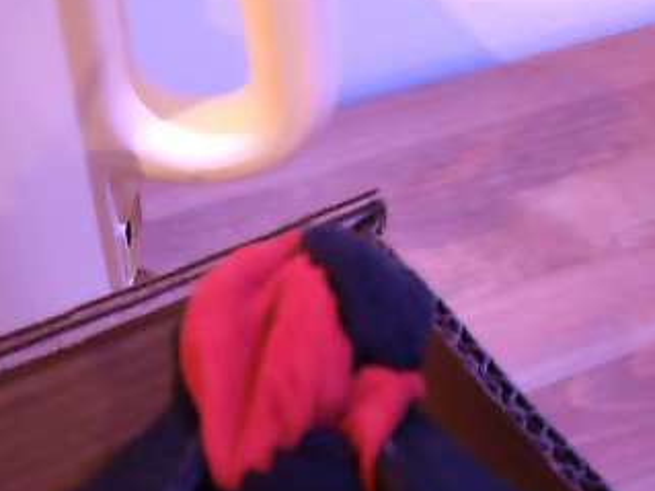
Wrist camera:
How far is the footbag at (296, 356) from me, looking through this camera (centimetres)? 9.7 cm
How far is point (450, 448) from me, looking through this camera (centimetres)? 10.4 cm
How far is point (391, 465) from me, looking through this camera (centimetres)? 10.0 cm
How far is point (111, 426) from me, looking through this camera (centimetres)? 18.6 cm
